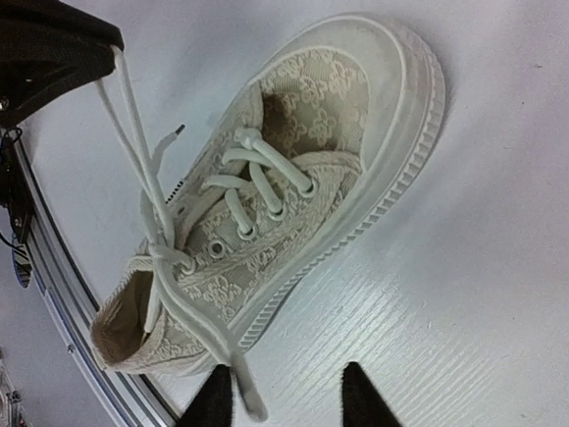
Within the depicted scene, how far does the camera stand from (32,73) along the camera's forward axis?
119 millimetres

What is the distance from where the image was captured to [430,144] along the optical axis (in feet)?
0.533

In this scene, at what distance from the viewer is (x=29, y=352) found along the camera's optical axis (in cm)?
42.5

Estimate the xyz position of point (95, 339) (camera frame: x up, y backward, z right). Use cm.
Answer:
(-7.3, -16.6, -10.9)

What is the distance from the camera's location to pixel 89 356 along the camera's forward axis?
0.308 m

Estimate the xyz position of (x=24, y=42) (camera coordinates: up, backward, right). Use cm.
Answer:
(6.6, -9.4, -10.3)

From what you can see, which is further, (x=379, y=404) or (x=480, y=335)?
(x=480, y=335)

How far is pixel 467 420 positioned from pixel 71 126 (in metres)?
0.466

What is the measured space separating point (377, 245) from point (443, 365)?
8.1 centimetres

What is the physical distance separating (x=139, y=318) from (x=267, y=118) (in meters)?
0.132

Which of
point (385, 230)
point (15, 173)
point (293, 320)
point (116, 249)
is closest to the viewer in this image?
point (385, 230)

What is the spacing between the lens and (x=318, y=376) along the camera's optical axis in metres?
0.200

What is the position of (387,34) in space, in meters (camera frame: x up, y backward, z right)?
(0.077, -0.128, 0.044)

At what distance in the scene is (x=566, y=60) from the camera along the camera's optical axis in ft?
0.417

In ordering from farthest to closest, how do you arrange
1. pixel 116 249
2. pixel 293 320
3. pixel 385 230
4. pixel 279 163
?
pixel 116 249 > pixel 293 320 > pixel 385 230 > pixel 279 163

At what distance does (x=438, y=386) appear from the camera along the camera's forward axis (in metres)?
0.165

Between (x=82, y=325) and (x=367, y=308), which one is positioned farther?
(x=82, y=325)

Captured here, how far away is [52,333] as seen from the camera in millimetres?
362

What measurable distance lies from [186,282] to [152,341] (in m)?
0.040

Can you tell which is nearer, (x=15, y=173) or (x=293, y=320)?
(x=293, y=320)

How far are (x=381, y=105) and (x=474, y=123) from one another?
65 mm

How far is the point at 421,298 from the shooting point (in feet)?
0.560

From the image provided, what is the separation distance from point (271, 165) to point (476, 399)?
0.173 metres
